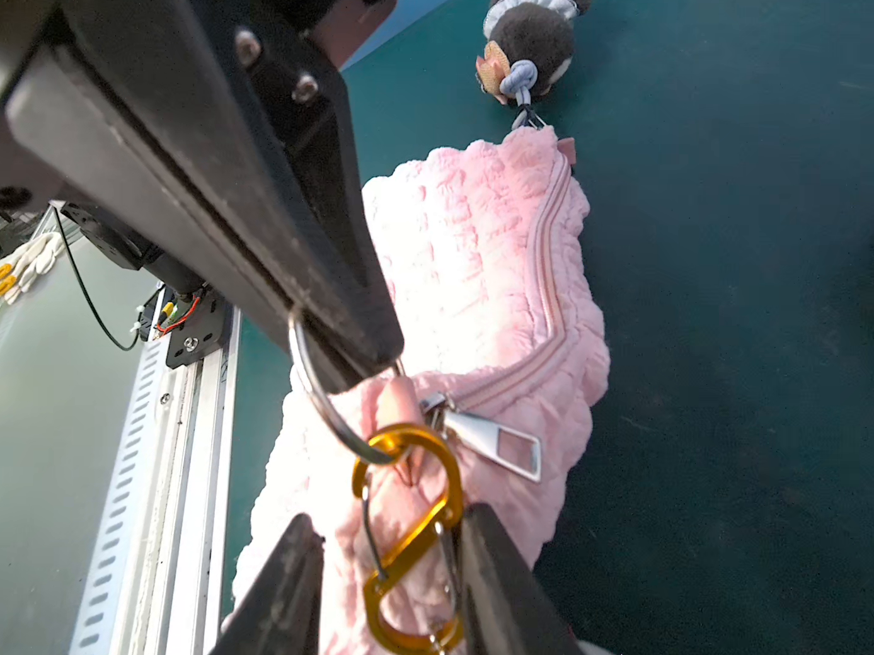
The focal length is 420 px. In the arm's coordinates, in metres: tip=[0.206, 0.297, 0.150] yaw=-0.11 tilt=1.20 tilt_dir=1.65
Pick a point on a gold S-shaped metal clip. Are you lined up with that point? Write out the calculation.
Gold S-shaped metal clip: pixel (405, 545)
Where the gripper would land if lowered straight down: (382, 546)
Error right in the picture ≈ 0.006 m
Error up in the picture ≈ 0.000 m
Picture right, in the arm's axes = (cos(yaw), sin(yaw)) = (cos(-0.11), sin(-0.11)) = (0.994, -0.110)
Picture up, in the arm's axes = (-sin(yaw), cos(yaw)) = (0.110, 0.994)
Move = error right * picture right + error up * picture up = 0.006 * (0.994, -0.110) + 0.000 * (0.110, 0.994) = (0.006, -0.001) m
New position = tip + move = (0.206, 0.297) + (0.006, -0.001) = (0.212, 0.296) m
Distance to move = sqrt(0.006^2 + (-0.001)^2) = 0.006 m
Lined up (within 0.02 m)? 0.006 < 0.02, so yes
